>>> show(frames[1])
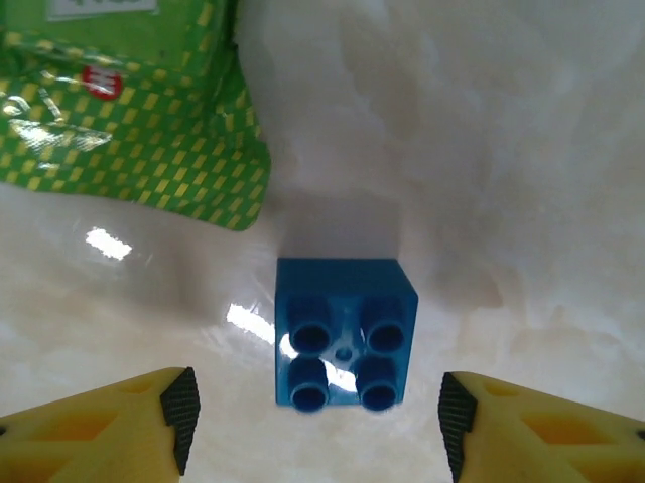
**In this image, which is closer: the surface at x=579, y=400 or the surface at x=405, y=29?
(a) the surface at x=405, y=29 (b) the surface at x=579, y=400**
(a) the surface at x=405, y=29

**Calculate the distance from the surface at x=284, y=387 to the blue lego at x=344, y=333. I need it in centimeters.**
2.0 centimetres.

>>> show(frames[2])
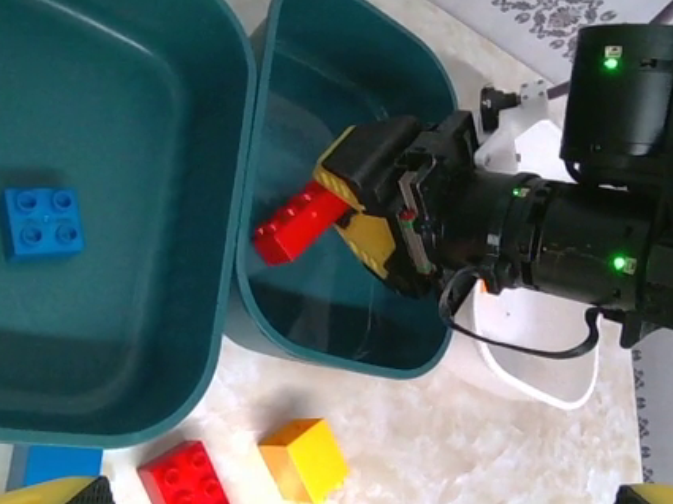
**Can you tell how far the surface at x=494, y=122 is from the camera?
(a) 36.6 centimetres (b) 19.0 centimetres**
(a) 36.6 centimetres

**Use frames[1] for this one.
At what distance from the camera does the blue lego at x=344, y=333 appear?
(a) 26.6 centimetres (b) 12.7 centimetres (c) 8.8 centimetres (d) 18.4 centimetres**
(c) 8.8 centimetres

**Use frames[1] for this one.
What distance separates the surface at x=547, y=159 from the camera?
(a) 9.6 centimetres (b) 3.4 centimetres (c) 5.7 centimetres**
(a) 9.6 centimetres

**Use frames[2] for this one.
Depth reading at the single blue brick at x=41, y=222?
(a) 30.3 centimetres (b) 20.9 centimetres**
(a) 30.3 centimetres

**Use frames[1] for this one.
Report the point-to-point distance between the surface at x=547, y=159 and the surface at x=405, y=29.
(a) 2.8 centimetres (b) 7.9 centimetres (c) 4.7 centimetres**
(c) 4.7 centimetres

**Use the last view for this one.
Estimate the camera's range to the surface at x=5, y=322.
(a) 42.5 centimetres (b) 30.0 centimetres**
(b) 30.0 centimetres

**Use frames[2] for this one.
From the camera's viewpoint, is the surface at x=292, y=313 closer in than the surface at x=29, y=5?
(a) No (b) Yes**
(a) No

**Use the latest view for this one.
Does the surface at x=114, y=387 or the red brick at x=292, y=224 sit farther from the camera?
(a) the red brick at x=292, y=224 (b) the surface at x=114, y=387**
(a) the red brick at x=292, y=224

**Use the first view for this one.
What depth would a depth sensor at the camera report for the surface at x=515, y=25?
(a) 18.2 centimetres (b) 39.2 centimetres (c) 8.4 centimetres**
(c) 8.4 centimetres

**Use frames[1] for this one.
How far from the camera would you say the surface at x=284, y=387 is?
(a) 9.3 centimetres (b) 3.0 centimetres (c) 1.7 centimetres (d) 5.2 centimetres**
(a) 9.3 centimetres

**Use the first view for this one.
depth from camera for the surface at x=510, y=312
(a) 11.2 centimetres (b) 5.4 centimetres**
(a) 11.2 centimetres

